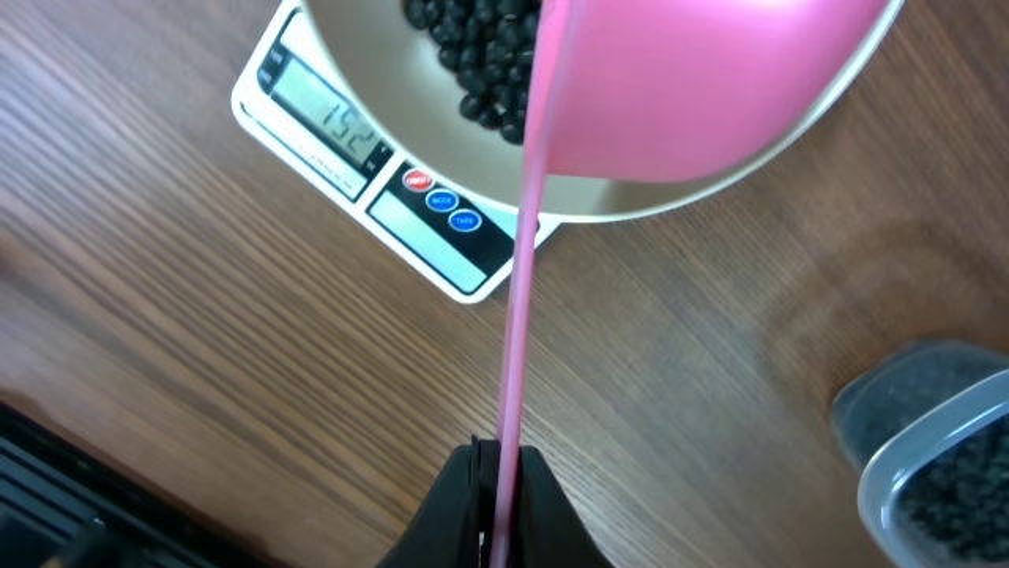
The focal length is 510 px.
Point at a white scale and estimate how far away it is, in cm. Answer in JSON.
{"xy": [450, 235], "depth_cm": 24.9}
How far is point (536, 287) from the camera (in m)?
0.277
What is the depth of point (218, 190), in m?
0.265
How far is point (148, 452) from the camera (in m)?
0.334
